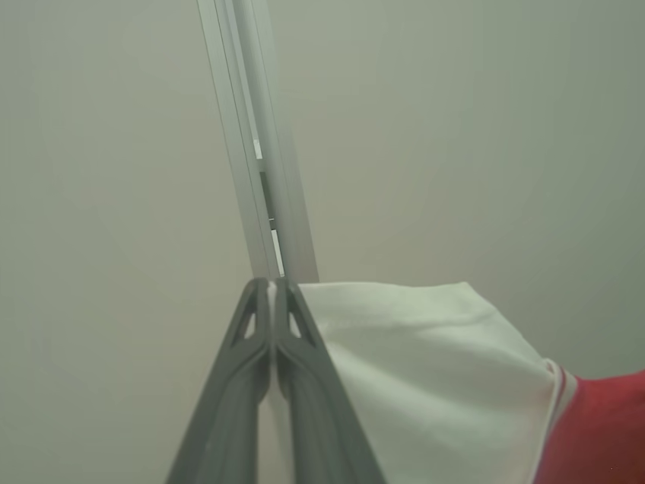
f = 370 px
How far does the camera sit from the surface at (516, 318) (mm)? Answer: Approx. 540 millimetres.
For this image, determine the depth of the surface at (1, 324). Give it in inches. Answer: Approx. 11.1 inches.
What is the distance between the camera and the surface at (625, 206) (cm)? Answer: Approx. 65.4 centimetres.
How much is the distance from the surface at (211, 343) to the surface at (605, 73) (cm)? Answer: Approx. 74.1 centimetres.
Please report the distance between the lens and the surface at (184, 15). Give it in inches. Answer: Approx. 14.8 inches.
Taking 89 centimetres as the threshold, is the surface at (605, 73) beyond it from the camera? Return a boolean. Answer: False
